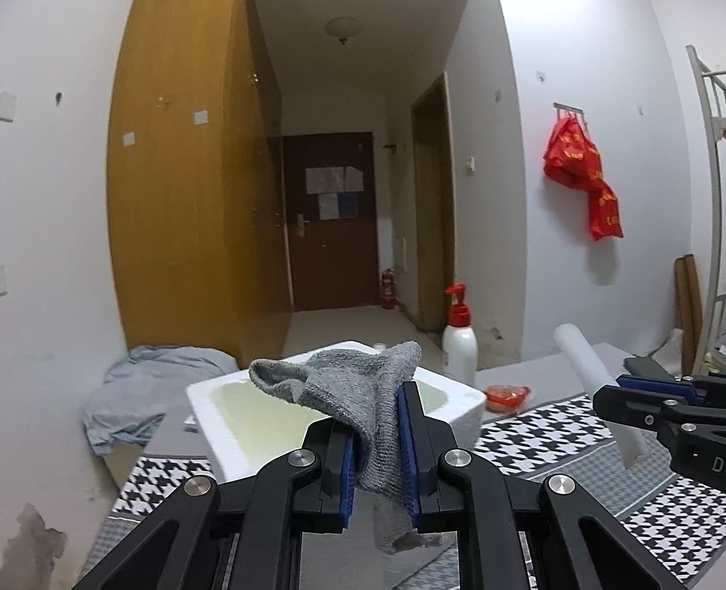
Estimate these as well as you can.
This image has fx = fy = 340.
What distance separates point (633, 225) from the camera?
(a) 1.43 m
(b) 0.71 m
a
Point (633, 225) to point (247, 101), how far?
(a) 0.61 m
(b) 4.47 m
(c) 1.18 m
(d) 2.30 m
d
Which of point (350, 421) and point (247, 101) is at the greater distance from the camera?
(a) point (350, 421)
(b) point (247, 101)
b
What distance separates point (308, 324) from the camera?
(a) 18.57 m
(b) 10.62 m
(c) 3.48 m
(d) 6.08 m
c
